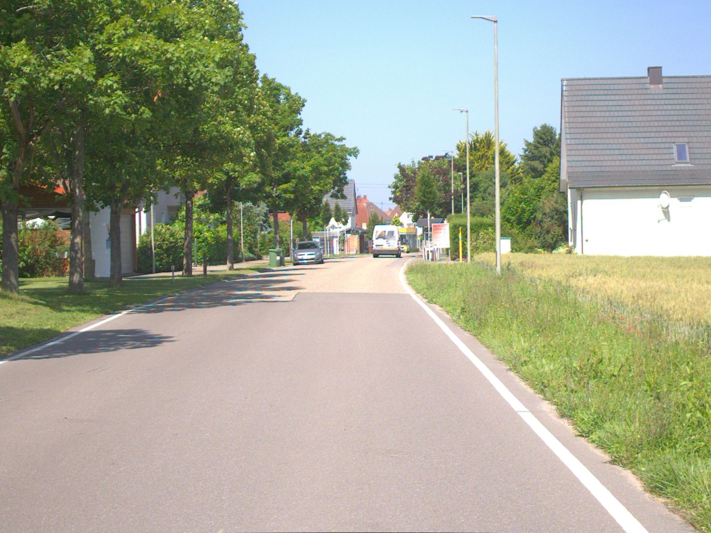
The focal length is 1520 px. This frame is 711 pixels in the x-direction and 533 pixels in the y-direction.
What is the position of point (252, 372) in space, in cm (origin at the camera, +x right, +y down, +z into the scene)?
(-114, 116, 1680)

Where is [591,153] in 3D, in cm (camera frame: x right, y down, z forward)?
(1231, -586, 7939)

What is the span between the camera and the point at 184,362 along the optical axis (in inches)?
724

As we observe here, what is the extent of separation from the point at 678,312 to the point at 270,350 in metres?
5.69

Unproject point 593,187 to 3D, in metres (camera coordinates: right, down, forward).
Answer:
(12.22, -4.05, 78.27)

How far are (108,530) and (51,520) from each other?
0.44 meters

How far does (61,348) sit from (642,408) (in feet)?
37.3

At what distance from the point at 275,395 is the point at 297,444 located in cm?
321

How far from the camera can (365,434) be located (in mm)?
11733

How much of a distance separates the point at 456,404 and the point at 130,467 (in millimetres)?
4408

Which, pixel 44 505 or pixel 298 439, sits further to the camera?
pixel 298 439

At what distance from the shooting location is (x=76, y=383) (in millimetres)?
15787

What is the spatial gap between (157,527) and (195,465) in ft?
6.72

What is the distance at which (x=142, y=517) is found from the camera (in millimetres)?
8295

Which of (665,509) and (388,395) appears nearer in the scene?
(665,509)

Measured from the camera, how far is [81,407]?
13.5 metres

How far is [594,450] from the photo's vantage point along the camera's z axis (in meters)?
10.8

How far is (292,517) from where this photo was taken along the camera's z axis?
8162mm

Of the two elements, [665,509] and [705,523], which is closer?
[705,523]

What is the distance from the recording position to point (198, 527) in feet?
26.3

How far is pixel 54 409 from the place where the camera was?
1342cm

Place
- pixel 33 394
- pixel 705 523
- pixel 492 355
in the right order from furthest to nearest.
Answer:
pixel 492 355
pixel 33 394
pixel 705 523

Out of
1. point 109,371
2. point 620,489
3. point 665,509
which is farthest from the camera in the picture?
point 109,371
